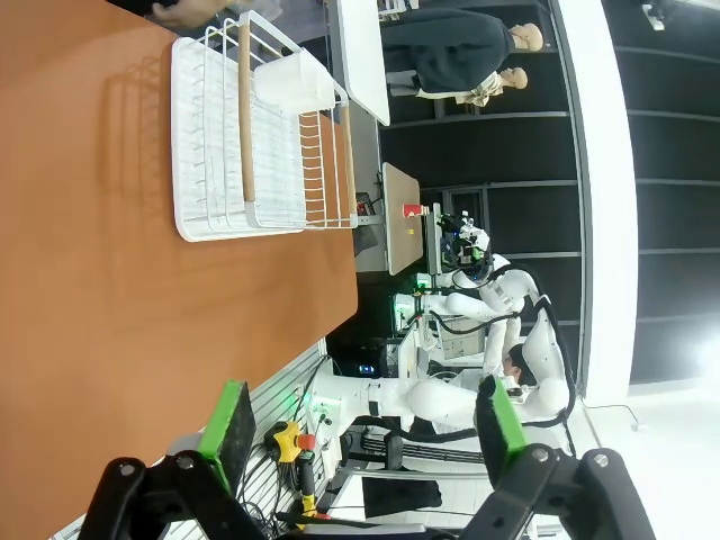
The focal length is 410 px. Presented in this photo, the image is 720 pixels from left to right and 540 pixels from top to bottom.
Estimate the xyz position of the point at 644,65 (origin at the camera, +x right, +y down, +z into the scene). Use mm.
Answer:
(3316, -2451, 3443)

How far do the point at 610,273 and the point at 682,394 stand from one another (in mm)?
1861

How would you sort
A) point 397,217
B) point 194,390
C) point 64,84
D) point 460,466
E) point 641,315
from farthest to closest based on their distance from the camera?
point 641,315
point 460,466
point 397,217
point 194,390
point 64,84

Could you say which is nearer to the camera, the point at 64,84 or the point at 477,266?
the point at 64,84

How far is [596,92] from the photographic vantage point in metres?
3.701

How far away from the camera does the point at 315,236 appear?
3.243 ft

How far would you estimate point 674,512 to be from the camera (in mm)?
2116

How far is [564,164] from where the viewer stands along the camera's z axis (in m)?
4.205

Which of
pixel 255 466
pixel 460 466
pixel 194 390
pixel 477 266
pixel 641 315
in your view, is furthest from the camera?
pixel 641 315

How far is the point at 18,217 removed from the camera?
0.944 feet

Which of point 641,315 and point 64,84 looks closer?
point 64,84

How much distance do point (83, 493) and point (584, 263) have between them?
4852mm

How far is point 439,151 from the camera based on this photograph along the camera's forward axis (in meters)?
4.779

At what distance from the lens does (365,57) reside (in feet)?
4.335

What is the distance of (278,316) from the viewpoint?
794 mm

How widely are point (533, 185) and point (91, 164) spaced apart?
4744 mm

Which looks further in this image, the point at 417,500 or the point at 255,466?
the point at 417,500

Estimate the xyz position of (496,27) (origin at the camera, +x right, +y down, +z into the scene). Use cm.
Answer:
(78.0, -141.1, 191.8)

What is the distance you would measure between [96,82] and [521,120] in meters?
4.821

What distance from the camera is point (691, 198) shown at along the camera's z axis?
3.535 metres

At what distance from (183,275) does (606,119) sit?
469.4 cm

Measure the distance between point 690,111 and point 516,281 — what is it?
4.440 metres

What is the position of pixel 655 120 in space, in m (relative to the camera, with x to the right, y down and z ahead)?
(3.384, -1.777, 3.533)
